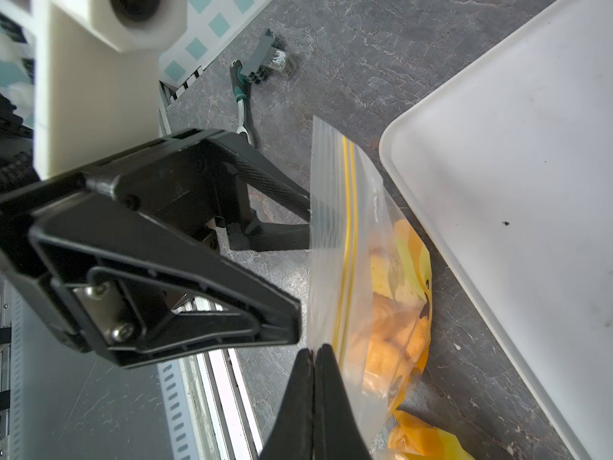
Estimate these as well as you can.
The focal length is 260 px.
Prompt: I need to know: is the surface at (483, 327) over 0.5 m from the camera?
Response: nope

